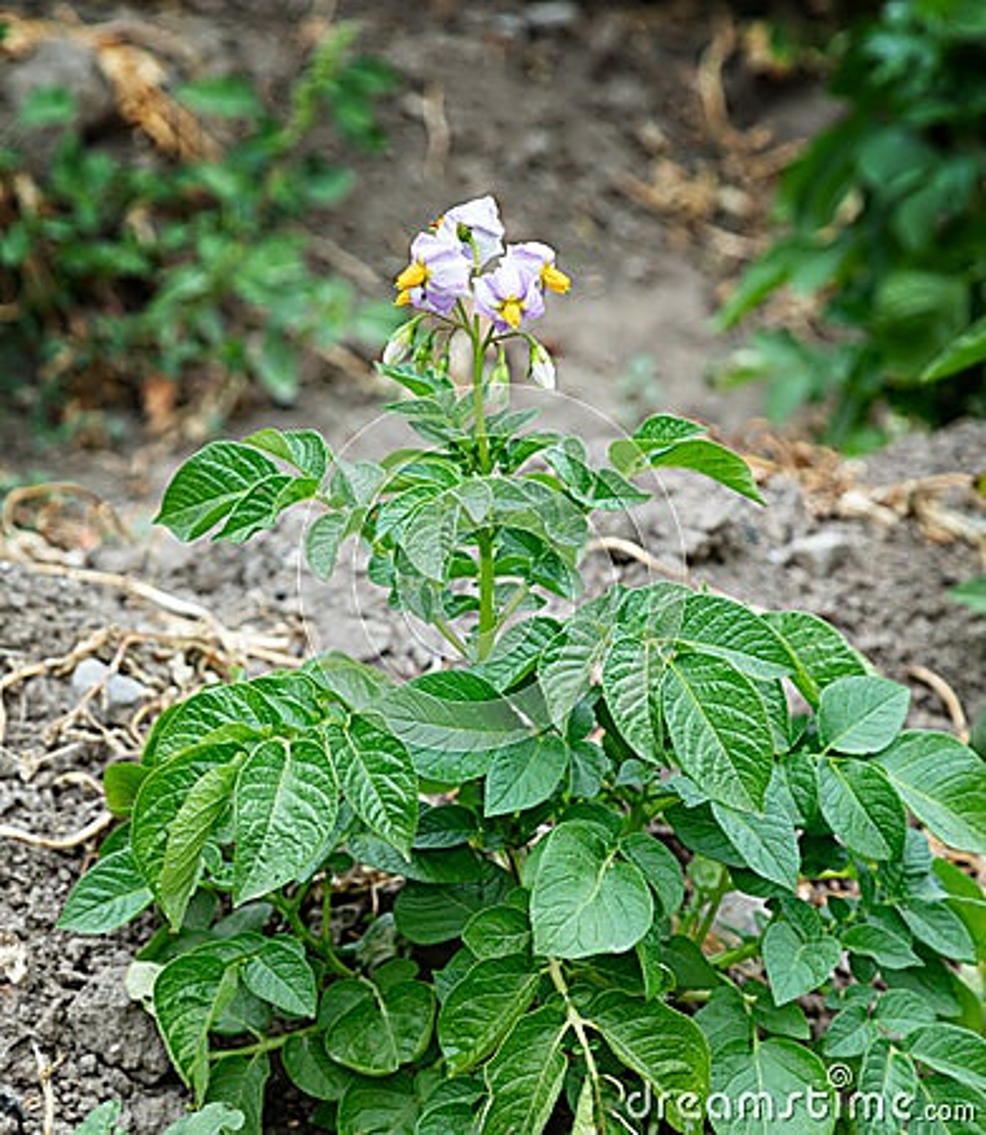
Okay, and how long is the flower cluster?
About 5.6 cm.
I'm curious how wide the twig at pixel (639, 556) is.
0.5 cm
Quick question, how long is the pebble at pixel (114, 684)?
around 3.3 cm
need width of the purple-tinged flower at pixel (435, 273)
Somewhere near 2.8 cm.
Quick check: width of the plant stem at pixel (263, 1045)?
I'd estimate 0.4 cm.
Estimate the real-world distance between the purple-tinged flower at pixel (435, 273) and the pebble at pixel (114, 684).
roughly 31.3 cm
